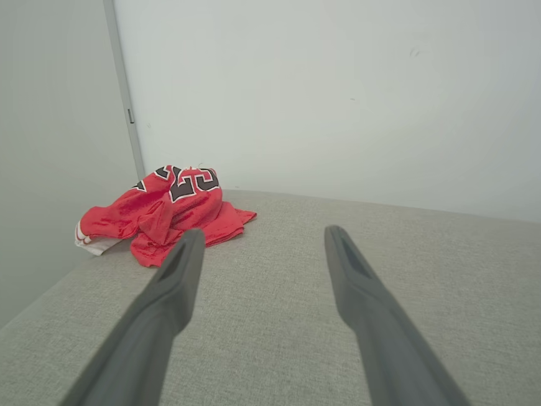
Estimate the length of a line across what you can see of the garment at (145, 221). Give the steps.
Physical size ≈ 19.3 cm
Opposite edges: (80, 246), (221, 193)
Size in the image = sqrt((221 - 80)^2 + (246 - 193)^2) = 151 px
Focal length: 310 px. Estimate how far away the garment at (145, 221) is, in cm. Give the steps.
Depth = focal length * physical size / size in the image = 310 * 19.3 / 151 = 39.6 cm
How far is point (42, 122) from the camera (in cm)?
54.6
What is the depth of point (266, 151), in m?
0.73
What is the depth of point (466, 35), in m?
0.55
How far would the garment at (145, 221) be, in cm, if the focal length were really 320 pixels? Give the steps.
Depth = focal length * physical size / size in the image = 320 * 19.3 / 151 = 40.9 cm
